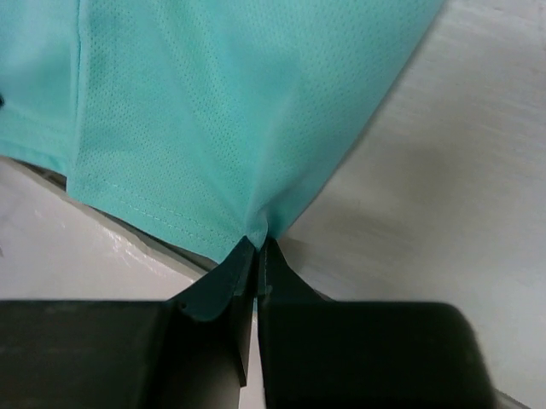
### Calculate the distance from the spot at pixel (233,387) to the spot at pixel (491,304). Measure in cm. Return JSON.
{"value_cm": 10}

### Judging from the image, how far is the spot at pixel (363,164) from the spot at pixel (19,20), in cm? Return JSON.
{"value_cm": 17}

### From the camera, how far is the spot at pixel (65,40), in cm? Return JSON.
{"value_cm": 15}

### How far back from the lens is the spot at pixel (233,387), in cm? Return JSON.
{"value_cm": 7}

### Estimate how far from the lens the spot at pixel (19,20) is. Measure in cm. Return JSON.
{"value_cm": 15}

